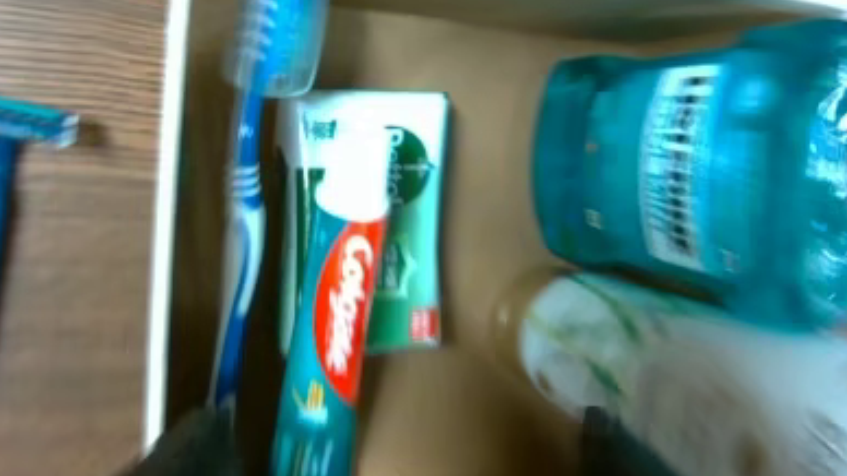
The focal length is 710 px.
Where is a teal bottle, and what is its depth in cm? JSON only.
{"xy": [701, 147], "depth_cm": 18.7}
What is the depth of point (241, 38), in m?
0.19
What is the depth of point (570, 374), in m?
0.23
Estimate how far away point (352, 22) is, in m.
0.26
